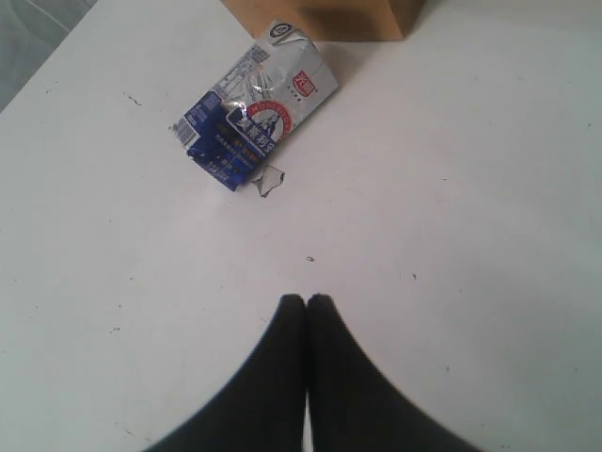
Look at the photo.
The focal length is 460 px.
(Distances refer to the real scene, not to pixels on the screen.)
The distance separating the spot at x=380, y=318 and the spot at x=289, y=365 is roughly 14.6 centimeters.
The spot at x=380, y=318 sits 22.1 centimeters from the camera.
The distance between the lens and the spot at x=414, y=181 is 24.7 centimeters.
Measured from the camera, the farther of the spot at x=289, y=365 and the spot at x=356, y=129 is the spot at x=356, y=129.
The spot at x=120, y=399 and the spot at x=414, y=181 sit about 21.5 centimeters from each other.
